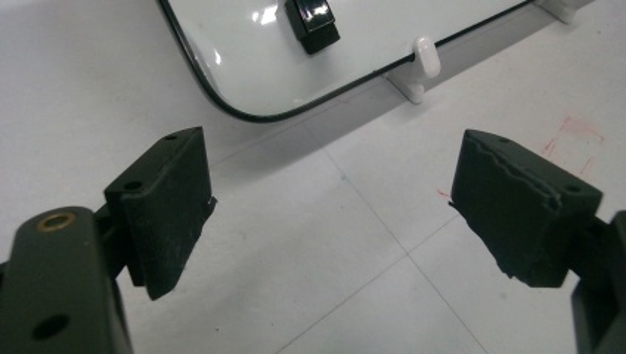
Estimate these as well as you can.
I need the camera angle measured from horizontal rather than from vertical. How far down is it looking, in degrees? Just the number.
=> 61
